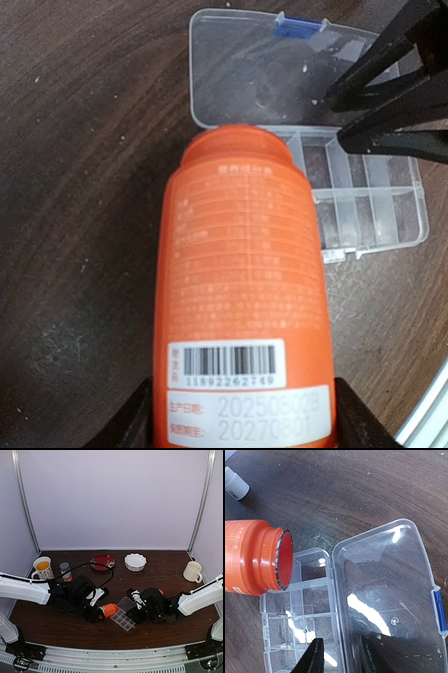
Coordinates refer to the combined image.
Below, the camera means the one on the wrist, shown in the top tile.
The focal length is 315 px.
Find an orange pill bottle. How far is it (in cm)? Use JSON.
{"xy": [245, 309], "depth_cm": 6.8}
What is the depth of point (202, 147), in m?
0.098
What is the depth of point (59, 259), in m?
0.137
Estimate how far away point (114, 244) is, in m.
0.144
